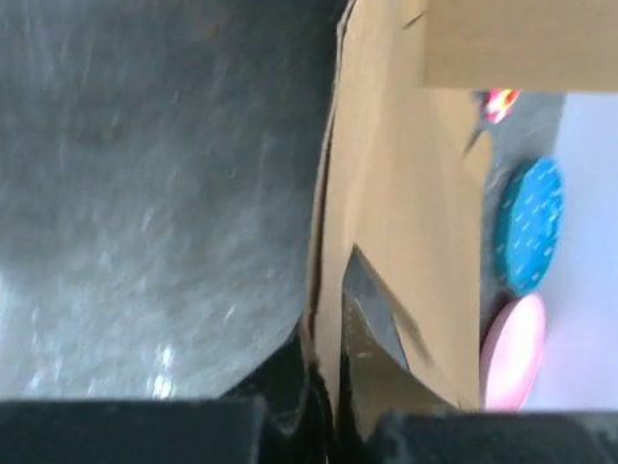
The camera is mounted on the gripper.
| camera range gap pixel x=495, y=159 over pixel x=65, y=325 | 347 mm |
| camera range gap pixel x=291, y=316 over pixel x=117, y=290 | 109 mm |
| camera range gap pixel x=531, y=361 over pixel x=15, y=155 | 534 mm |
